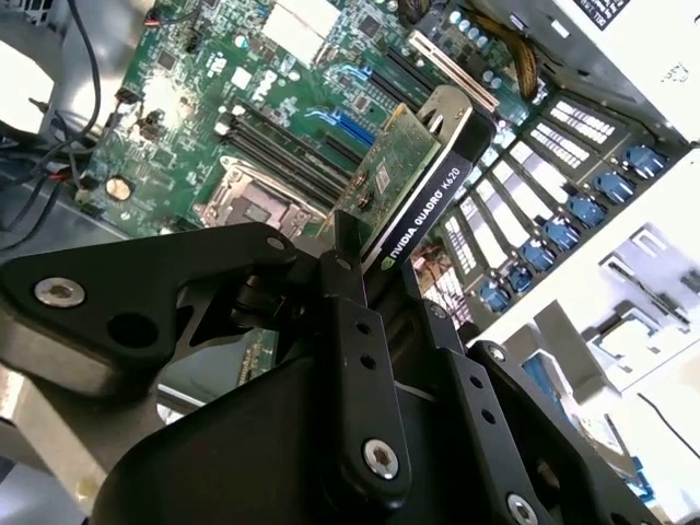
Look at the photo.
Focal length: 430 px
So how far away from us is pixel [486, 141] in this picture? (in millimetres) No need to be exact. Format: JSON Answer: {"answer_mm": 118}
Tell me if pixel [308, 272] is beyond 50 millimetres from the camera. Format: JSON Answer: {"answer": true}
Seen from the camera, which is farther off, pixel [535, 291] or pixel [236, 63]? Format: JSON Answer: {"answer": "pixel [236, 63]"}
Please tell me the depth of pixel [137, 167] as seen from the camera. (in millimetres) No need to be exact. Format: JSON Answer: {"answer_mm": 376}
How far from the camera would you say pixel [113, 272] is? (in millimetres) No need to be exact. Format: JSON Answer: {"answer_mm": 74}
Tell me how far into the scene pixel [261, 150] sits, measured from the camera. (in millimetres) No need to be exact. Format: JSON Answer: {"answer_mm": 365}
